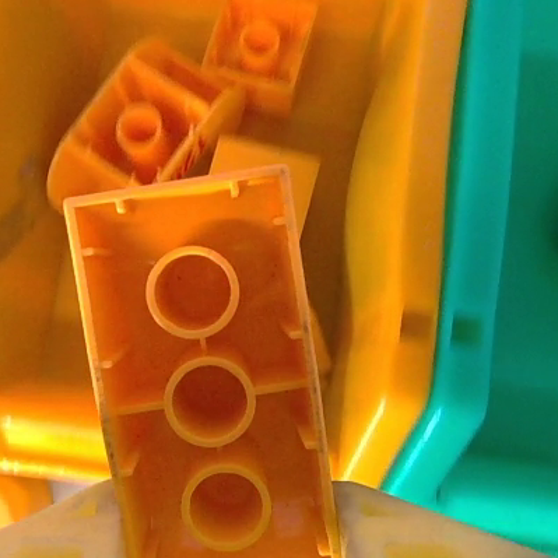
How much more must the gripper move forward for its fingers to be level with the green plastic bin at x=536, y=445, in millimetres? Just the number.
75

Relative to the gripper, how far over to the left or right is the green plastic bin at x=536, y=445, in millimetres? Just the number. Use signs: + is right.
103

